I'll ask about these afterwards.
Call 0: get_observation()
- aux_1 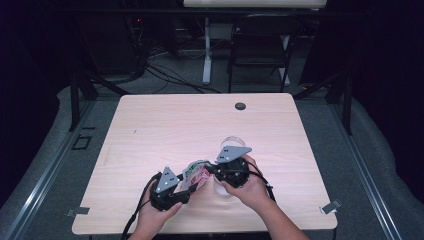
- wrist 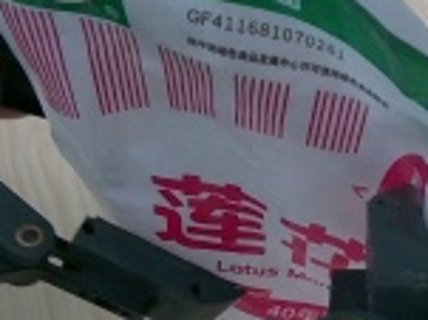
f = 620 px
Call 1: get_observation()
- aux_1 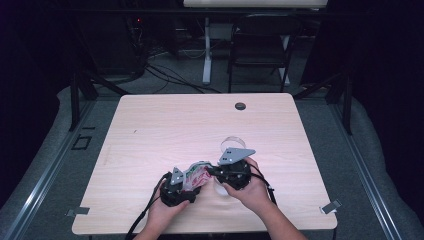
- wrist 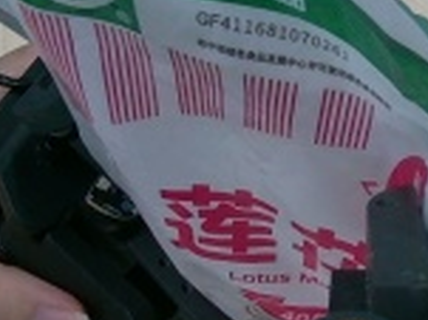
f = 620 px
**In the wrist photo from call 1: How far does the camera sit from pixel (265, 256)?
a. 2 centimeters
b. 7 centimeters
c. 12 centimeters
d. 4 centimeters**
c

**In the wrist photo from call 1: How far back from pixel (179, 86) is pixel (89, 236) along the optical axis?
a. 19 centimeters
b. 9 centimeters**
b

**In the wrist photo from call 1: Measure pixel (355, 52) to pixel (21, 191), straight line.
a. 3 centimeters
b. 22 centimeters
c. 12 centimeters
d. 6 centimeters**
c

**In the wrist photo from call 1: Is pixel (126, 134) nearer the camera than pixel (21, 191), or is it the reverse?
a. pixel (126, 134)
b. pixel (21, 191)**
a

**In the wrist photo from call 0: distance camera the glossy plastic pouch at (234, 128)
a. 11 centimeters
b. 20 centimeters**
a

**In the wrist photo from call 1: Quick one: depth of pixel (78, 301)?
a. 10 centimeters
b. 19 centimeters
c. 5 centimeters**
b

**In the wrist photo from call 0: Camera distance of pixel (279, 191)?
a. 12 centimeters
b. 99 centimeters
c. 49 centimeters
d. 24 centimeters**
a

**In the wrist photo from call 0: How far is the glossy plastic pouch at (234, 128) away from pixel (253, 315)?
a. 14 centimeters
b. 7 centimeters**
b

